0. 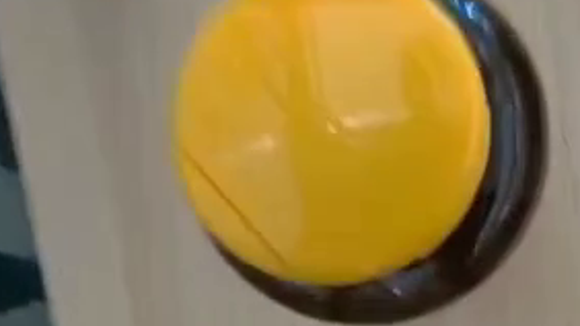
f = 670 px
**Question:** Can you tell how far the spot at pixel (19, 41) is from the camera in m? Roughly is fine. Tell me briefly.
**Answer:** 0.27 meters.

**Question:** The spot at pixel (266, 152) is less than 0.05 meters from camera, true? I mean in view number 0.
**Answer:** Nope.

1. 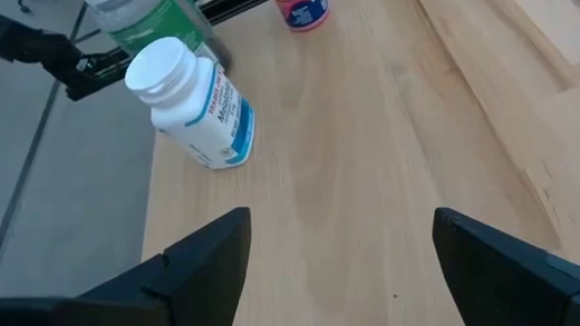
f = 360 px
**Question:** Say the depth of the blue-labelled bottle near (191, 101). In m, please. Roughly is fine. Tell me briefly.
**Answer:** Around 0.21 meters.

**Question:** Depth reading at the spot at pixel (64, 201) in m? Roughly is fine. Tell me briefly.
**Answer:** Depth: 1.81 meters.

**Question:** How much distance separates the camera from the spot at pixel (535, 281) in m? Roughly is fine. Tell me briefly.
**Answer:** 0.06 meters, roughly.

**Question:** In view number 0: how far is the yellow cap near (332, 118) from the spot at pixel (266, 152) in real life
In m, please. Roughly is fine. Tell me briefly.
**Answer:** About 0.01 meters apart.

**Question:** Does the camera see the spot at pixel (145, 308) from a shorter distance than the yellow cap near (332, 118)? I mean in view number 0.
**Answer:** Nope.

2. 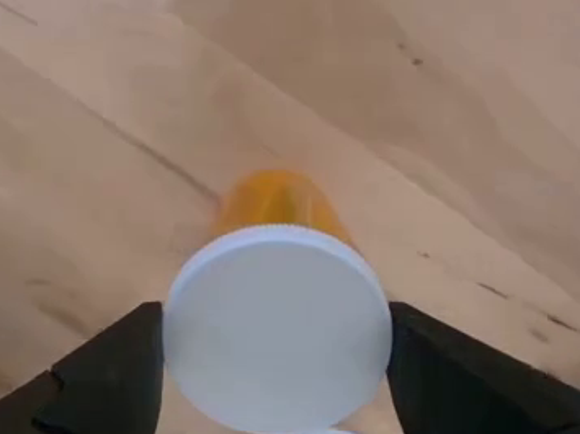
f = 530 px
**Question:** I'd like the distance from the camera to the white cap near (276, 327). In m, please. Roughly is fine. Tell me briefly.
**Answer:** The depth is 0.10 meters.

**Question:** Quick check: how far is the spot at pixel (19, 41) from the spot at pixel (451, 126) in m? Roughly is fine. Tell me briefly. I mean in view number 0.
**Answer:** approx 0.22 meters

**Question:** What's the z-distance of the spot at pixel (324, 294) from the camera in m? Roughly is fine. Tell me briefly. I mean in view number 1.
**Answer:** That's 0.18 meters.

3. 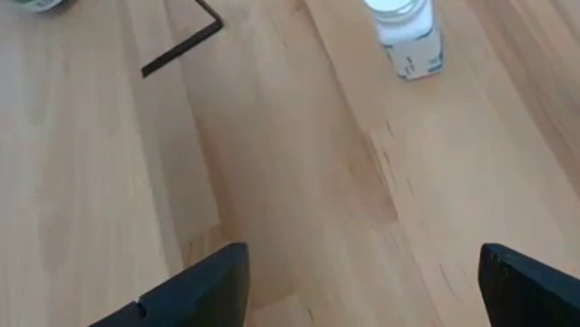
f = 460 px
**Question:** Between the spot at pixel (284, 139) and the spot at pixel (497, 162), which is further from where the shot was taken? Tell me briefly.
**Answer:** Probably the spot at pixel (284, 139).

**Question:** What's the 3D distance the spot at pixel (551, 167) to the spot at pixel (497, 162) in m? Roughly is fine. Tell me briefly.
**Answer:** That's roughly 0.03 meters.

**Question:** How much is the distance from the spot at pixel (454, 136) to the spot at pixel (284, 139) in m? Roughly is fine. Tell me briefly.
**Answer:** About 0.14 meters apart.

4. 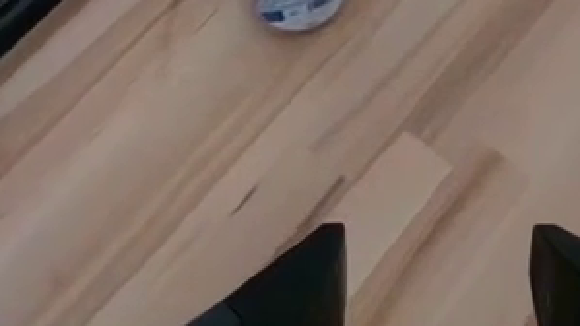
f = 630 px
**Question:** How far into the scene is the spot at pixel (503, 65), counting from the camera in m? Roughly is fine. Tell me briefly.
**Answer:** 0.42 meters.

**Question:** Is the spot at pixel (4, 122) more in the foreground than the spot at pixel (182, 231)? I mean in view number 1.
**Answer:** Nope.

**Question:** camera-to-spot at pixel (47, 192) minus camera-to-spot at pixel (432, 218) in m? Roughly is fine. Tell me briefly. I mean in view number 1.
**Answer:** Estimated 1.73 meters.

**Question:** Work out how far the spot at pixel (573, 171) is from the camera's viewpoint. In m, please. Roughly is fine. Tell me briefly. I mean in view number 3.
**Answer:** Roughly 0.28 meters from the viewpoint.

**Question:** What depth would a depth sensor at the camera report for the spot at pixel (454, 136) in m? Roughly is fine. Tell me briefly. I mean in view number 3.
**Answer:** 0.32 meters, roughly.

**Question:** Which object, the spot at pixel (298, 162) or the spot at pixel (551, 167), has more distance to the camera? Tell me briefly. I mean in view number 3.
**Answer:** The spot at pixel (298, 162) is further away.

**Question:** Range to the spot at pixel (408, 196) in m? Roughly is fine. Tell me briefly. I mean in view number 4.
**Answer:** Around 0.40 meters.

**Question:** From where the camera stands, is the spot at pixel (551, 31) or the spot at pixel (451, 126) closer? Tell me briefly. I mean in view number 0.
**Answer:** the spot at pixel (451, 126)

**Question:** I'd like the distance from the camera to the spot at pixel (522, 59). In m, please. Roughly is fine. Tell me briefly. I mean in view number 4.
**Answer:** That's 0.42 meters.

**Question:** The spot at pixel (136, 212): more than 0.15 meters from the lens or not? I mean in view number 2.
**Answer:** Yep.

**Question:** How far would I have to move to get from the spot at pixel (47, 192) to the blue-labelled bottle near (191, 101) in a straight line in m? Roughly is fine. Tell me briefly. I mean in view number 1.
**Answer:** roughly 2.08 meters

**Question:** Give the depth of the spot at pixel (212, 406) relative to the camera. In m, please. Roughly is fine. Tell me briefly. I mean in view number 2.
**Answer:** That's 0.10 meters.

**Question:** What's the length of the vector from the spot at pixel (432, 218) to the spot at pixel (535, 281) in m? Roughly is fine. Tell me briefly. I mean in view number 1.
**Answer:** ~0.12 meters

